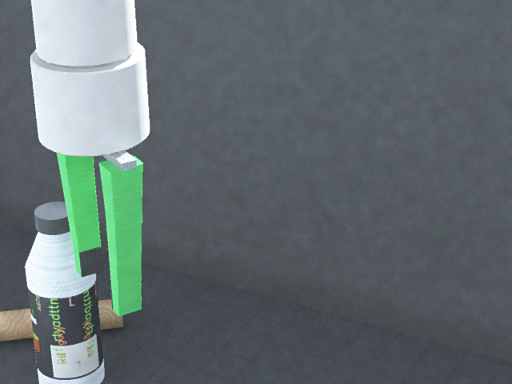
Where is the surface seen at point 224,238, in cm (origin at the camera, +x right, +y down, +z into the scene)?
(-3.0, 4.4, 115.2)

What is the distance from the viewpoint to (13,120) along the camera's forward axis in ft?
4.03

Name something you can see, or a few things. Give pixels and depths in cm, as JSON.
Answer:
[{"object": "bottle", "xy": [62, 305], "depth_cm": 91.2}]

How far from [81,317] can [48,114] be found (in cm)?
21.9

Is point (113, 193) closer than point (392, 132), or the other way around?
point (113, 193)

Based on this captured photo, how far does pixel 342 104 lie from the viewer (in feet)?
3.37

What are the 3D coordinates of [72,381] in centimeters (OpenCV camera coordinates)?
(-14.4, 14.9, 94.3)

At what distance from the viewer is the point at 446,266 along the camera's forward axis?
104.0cm

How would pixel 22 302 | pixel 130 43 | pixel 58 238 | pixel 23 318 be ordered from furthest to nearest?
1. pixel 22 302
2. pixel 23 318
3. pixel 58 238
4. pixel 130 43

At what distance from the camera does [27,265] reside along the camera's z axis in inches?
36.11

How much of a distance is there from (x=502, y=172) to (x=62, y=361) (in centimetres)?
38.4

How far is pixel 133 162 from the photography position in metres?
0.76

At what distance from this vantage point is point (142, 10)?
1091mm

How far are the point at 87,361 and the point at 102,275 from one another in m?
0.18

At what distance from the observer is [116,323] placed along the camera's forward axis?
102.3 cm

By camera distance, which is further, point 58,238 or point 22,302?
point 22,302

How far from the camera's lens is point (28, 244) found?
46.23 inches

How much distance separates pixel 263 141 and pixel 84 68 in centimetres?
36.0
